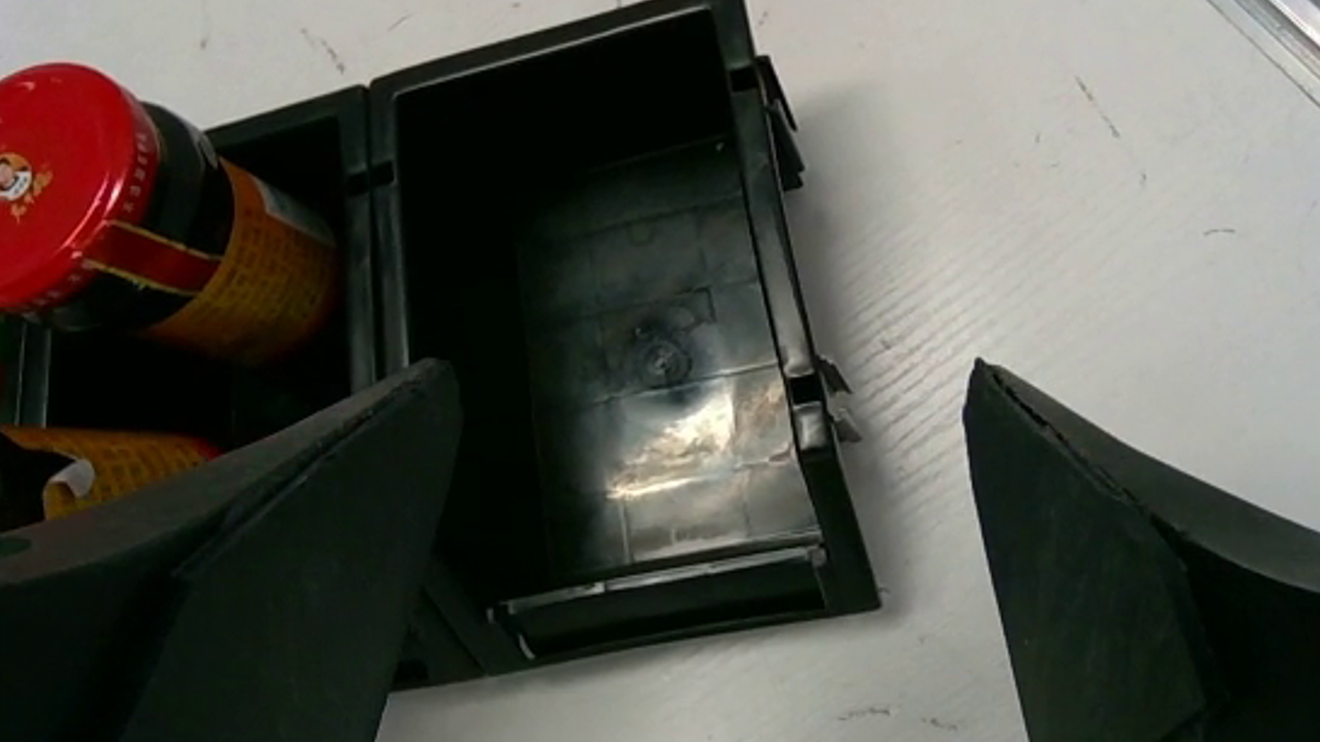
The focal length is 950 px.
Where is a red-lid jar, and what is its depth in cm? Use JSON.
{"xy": [112, 218], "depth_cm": 22.5}
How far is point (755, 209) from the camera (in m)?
0.25
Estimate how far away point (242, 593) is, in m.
0.09
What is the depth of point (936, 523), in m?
0.29
